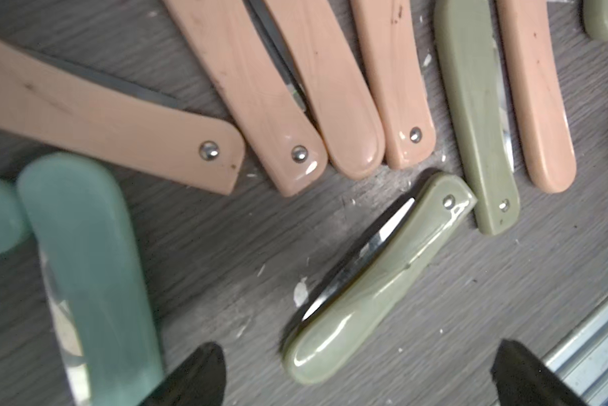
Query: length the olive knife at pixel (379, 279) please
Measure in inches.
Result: 3.8 in.
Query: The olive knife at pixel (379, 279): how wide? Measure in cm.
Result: 2.8 cm.
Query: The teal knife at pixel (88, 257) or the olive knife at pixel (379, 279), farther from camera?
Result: The olive knife.
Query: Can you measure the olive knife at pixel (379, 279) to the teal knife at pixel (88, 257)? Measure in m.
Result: 0.096 m.
